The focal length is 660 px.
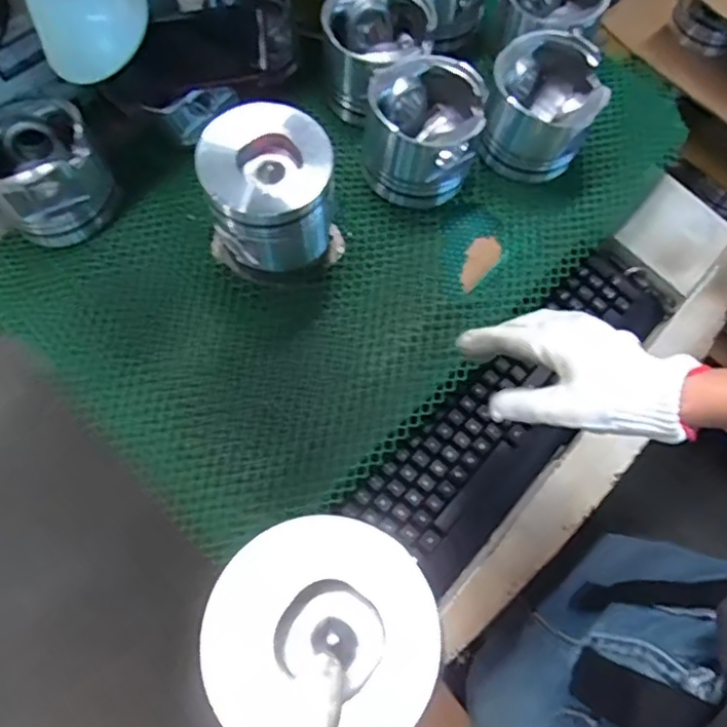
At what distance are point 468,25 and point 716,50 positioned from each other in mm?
418

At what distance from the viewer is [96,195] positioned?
2.153 feet

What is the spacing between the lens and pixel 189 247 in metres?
0.649

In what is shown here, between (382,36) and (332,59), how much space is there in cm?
8.6

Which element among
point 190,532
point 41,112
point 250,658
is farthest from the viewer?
point 41,112

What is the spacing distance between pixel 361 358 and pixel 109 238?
0.282m

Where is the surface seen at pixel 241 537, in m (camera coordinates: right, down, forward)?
(-0.105, 0.150, 0.570)

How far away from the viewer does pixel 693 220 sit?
0.783 meters

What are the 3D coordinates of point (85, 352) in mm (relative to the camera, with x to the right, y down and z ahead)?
(-258, -10, 613)

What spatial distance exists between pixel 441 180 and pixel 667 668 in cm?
45.2

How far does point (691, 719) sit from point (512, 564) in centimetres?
31.2

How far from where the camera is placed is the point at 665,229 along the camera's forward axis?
781mm

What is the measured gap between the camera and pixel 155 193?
67.3cm

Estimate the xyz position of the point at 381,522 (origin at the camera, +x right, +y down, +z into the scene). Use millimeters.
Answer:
(18, 155, 645)

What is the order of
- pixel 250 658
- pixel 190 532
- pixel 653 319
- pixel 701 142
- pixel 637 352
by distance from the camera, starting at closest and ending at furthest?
pixel 250 658 < pixel 637 352 < pixel 190 532 < pixel 653 319 < pixel 701 142

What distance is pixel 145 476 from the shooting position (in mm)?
582

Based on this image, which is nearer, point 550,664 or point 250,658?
point 250,658

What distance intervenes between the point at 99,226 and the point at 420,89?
357 mm

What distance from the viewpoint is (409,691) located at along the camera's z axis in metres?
0.299

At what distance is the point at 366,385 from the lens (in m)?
0.604

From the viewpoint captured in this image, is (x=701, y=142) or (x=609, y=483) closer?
(x=609, y=483)

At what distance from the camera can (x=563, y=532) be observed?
0.667m

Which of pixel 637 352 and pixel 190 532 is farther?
pixel 190 532
